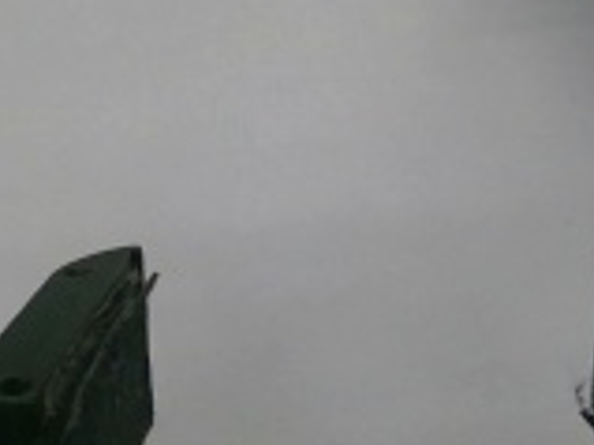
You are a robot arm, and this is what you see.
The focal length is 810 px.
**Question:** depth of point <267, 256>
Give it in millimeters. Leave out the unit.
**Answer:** 187

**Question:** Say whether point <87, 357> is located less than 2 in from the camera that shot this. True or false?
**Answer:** False

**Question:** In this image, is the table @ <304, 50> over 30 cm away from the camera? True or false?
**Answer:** False

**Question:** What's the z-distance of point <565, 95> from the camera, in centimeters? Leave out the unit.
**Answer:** 22.9

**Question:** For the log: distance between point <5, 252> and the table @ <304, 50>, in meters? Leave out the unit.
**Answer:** 0.106

